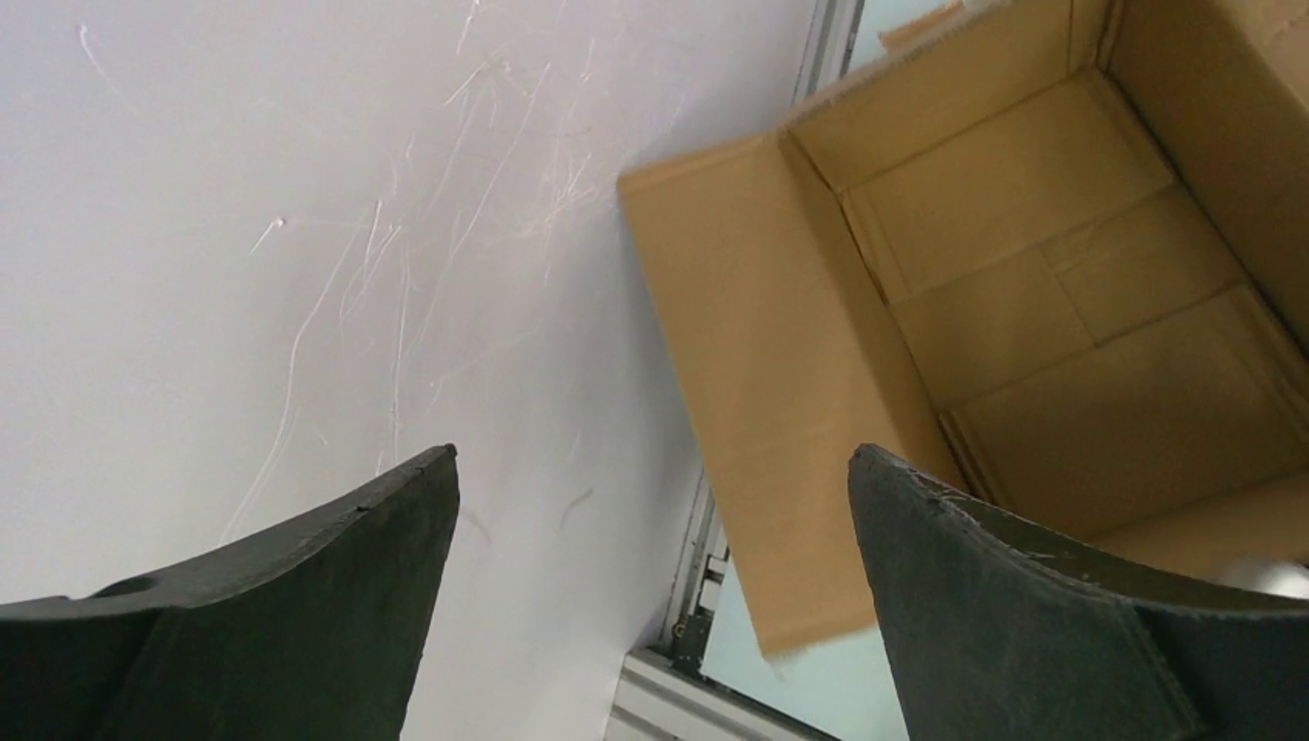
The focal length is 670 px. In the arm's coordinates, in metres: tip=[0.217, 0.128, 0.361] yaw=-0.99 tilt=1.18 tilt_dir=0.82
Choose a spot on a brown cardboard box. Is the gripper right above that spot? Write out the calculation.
Brown cardboard box: pixel (956, 289)
Spot straight below the gripper: (919, 505)
Gap right in the picture ≈ 0.038 m
Gap up in the picture ≈ 0.141 m
Picture right, in the arm's axes = (cos(yaw), sin(yaw)) = (cos(-0.99), sin(-0.99)) = (0.549, -0.836)
Picture up, in the arm's axes = (-sin(yaw), cos(yaw)) = (0.836, 0.549)
Move = gap right × picture right + gap up × picture up = 0.038 × (0.549, -0.836) + 0.141 × (0.836, 0.549) = (0.139, 0.046) m
Goal = tip + move = (0.217, 0.128) + (0.139, 0.046) = (0.356, 0.174) m
Distance to move = √(0.139² + 0.046²) = 0.146 m
Lined up (within 0.02 m)? 0.146 ≥ 0.02, so no
